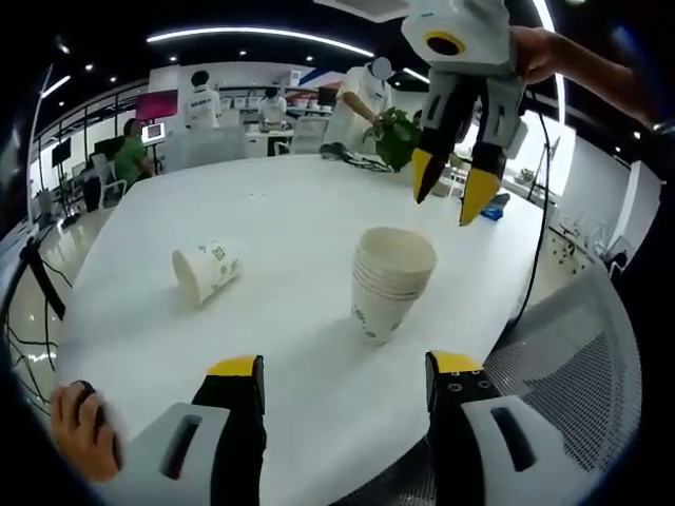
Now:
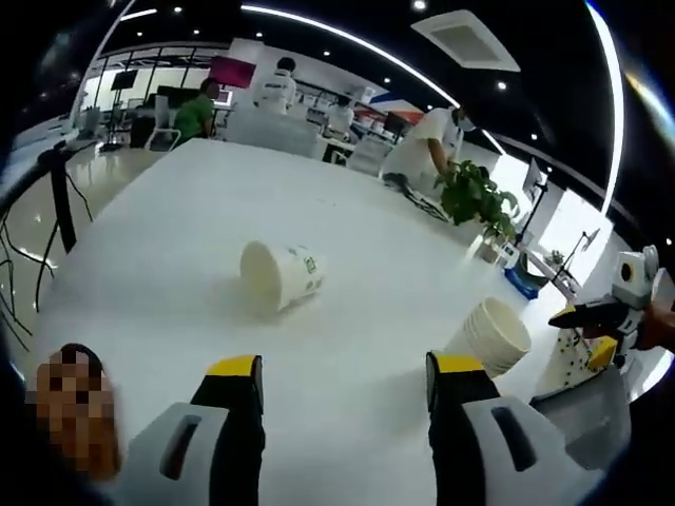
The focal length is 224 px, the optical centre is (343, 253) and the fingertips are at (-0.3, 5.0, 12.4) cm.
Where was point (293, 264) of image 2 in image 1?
[203, 258]
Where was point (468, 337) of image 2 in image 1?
[362, 283]
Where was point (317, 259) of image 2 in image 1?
[229, 246]
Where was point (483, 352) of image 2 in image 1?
[382, 290]
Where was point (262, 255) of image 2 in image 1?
[180, 259]
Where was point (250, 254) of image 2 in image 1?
[176, 263]
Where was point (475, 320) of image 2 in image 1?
[360, 265]
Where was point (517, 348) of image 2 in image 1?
[415, 271]
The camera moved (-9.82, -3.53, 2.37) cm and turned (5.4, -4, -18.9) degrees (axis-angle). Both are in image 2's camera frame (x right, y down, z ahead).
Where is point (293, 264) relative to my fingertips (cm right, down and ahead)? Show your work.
Same point in image 1: (203, 258)
Lens distortion: too large to triangulate
Estimated depth ≈ 21.5 cm
Right of the camera = (x - centre x) × depth / focal length = (293 - 343) × 21.5 / 224 = -4.8 cm
Down from the camera = (y - centre y) × depth / focal length = (264 - 253) × 21.5 / 224 = 1.1 cm
From the fingertips = (right, down, depth) - fingertips = (-4.8, 1.1, 21.5) - (-0.3, 5.0, 12.4) = (-4.5, -3.9, 9.1) cm
If I closed now, would that point be between the fingertips? no
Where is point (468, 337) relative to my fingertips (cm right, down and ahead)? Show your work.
Same point in image 1: (362, 283)
Lens distortion: too large to triangulate
Estimated depth ≈ 17.3 cm
Right of the camera ≈ 11.7 cm
Down from the camera ≈ 7.9 cm
From the fingertips = (right, down, depth) - fingertips = (11.7, 7.9, 17.3) - (-0.3, 5.0, 12.4) = (12.0, 2.9, 4.9) cm
If I closed now, would that point be between the fingertips? no
